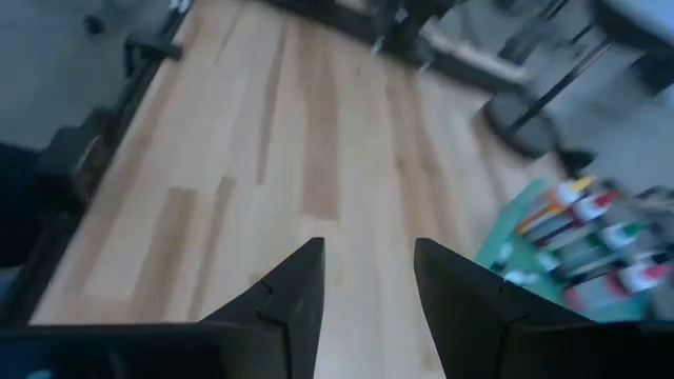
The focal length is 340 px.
**Where along the depth axis is pixel <486, 23>, counting from the camera? Use m. Digits only.**
3.560

**Camera-to-pixel <184, 98> range? Use m. Digits only.**
0.394

**Quick sanity check: pixel <448, 216> more than 0.7m out from the camera? (yes/no)**
No.

**Compute the depth of pixel <27, 84> in camera coordinates. Use m. Digits only.**
1.186

**Between pixel <126, 47> and pixel <201, 24>, how much farther out is the latter? Use m. Digits only.**
0.074

**Distance of pixel <298, 227> from camera < 0.6m? (yes/no)**
Yes.

